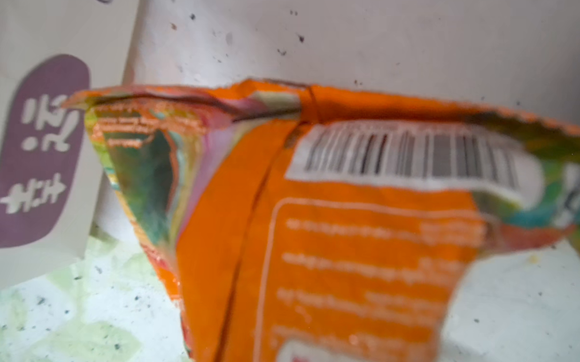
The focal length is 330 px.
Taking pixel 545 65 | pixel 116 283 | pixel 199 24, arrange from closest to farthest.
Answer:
pixel 545 65
pixel 199 24
pixel 116 283

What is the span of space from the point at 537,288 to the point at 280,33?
0.156 meters

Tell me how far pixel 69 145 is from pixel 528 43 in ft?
0.632

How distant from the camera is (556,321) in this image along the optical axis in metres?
0.141

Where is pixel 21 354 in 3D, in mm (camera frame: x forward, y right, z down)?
(205, -166, 100)

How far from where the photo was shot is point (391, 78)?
0.453ft

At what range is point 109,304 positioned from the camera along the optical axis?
18.6cm

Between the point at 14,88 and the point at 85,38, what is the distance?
0.032 m

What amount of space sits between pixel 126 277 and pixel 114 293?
0.013 m

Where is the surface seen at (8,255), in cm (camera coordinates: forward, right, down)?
(13.4, -11.3, 2.8)

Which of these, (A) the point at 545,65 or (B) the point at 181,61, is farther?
(B) the point at 181,61

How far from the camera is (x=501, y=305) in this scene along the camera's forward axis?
0.475 ft

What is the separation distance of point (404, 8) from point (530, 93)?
60 mm

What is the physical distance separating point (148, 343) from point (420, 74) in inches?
7.57

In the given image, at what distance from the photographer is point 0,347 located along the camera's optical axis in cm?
20.7

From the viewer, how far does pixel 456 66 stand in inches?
5.22

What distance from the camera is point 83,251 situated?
172mm

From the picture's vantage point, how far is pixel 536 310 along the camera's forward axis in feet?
0.467

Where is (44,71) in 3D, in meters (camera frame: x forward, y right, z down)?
(0.122, -0.089, -0.037)

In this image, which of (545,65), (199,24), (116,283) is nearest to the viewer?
(545,65)

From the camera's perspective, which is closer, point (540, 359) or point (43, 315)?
point (540, 359)

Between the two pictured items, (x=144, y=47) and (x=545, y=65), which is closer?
(x=545, y=65)

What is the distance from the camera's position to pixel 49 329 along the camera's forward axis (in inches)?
7.77
